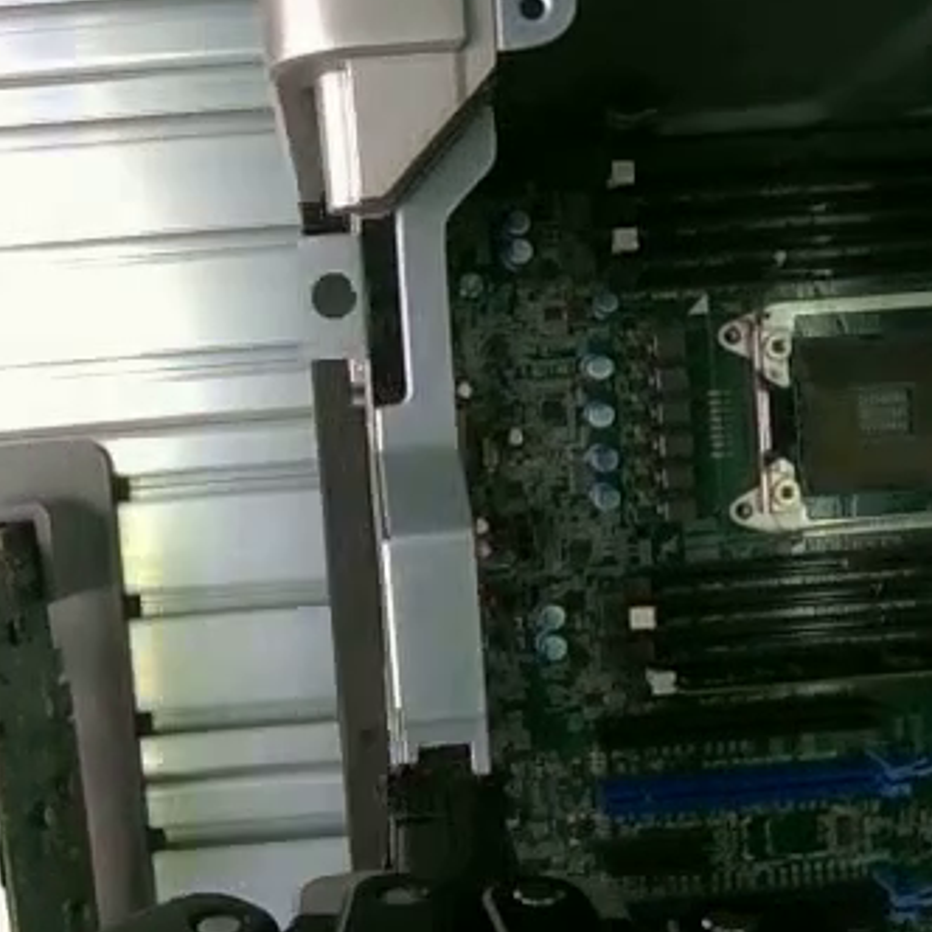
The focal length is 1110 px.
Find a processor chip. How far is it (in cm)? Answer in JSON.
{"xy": [882, 402], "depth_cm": 35.2}
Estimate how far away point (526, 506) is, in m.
0.352
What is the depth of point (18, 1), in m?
0.362
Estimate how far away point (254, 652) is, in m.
0.371
